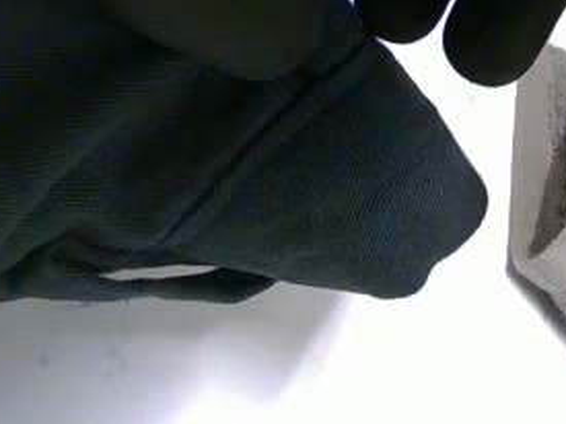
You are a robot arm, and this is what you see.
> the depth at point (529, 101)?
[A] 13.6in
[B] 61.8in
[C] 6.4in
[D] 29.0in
A
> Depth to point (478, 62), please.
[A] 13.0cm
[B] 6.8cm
A
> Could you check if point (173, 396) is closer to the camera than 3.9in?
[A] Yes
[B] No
B
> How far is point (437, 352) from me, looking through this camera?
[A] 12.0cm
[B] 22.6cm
B
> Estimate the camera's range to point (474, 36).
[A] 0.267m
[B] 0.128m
B
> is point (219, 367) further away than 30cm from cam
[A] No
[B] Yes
A
